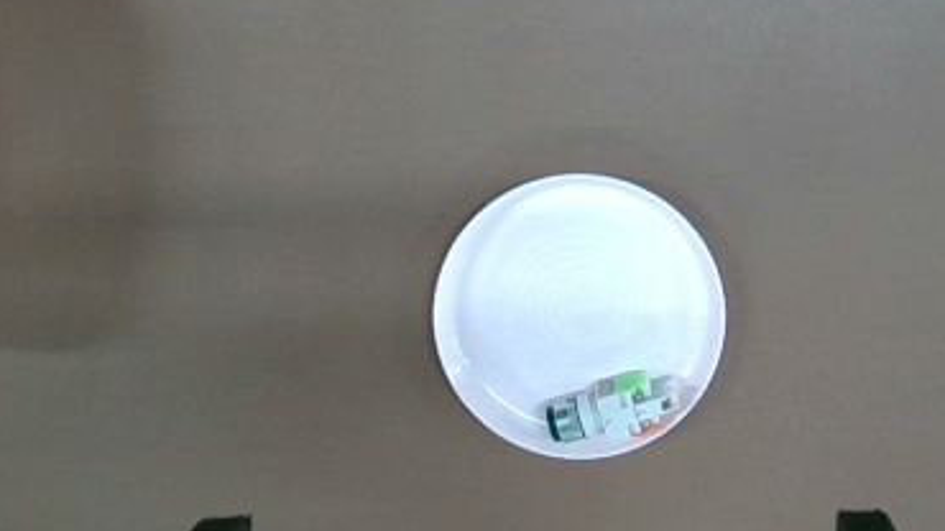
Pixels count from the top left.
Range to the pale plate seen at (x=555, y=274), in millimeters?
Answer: 636 millimeters
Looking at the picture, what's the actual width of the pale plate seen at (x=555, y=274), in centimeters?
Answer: 18.7 centimeters
